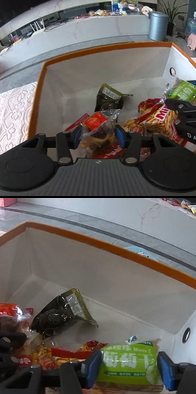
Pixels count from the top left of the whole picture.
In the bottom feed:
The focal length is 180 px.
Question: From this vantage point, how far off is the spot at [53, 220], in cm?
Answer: about 143.7 cm

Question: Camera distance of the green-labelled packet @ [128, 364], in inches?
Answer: about 4.3 in

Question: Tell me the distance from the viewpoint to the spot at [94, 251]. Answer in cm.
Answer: about 23.6 cm

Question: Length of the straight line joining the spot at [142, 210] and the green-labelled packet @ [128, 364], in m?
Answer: about 1.419 m

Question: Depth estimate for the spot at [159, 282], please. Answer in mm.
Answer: about 221 mm

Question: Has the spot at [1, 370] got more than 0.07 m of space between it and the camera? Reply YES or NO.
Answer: YES

